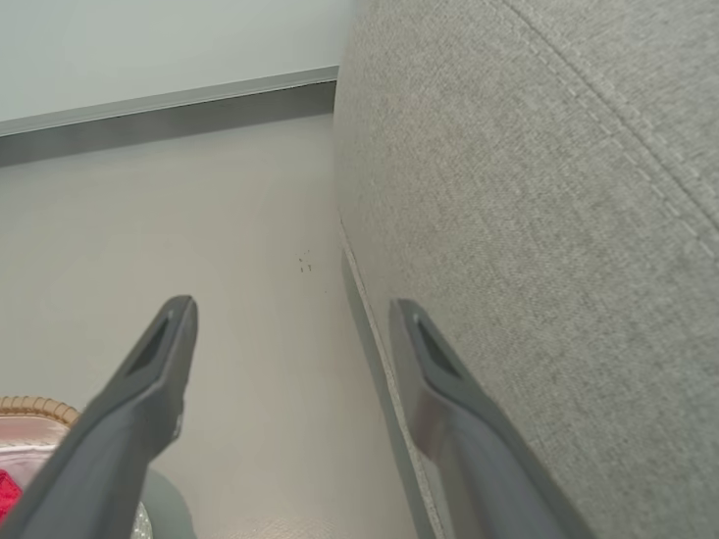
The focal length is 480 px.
[INFO] depth to pixel (572, 87): 175 millimeters
[INFO] distance from camera to pixel (593, 296): 150 millimeters
[INFO] point-to-point distance pixel (66, 509)–pixel (593, 296): 144 millimeters
[INFO] distance camera to pixel (654, 199): 145 millimeters
[INFO] estimated 3D distance, pixel (572, 87) to pixel (282, 406): 358 millimeters
